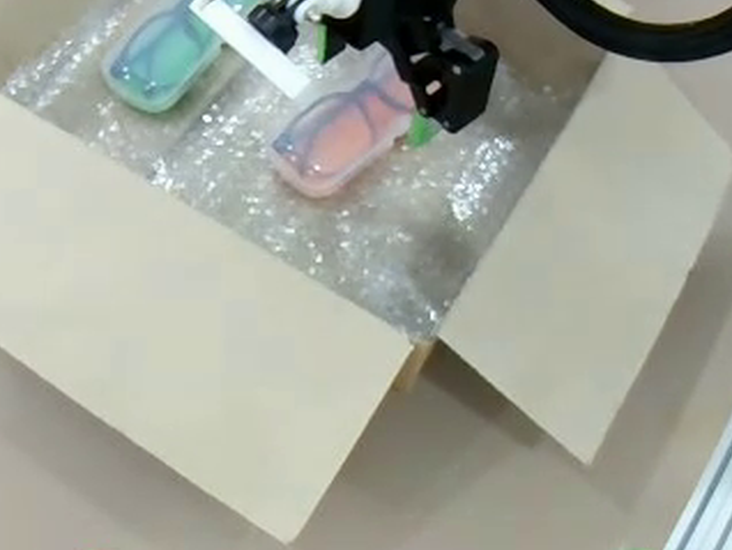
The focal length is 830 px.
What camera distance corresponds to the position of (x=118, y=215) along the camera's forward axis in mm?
451

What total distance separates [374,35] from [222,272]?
0.152 metres

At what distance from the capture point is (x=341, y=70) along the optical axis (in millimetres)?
574

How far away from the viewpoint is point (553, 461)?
0.504 metres

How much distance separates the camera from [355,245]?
0.539 meters

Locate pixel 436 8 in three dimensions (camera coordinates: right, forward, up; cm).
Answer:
(3.9, 44.6, 14.8)

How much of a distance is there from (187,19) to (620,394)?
0.387 m

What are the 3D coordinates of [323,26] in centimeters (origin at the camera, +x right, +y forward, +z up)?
(-2.2, 43.1, 13.2)

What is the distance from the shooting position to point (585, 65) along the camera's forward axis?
550mm

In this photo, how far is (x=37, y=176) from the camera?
461 millimetres

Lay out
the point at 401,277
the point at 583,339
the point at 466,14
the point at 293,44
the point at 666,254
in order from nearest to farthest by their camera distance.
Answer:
the point at 293,44
the point at 583,339
the point at 666,254
the point at 401,277
the point at 466,14

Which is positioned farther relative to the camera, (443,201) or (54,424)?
(443,201)

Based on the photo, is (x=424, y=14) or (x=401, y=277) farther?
(x=401, y=277)

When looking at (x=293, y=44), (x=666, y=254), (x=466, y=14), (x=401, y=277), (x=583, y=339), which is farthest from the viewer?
(x=466, y=14)

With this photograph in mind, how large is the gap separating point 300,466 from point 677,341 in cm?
27.5

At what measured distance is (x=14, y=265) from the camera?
461 millimetres

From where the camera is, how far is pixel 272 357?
433 mm

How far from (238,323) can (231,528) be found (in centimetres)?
13.4

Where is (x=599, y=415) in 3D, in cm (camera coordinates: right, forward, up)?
(13.1, 44.9, -7.7)

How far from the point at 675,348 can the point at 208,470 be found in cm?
31.6

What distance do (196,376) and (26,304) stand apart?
0.115 meters

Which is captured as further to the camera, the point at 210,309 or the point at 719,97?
the point at 719,97

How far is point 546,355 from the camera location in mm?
440
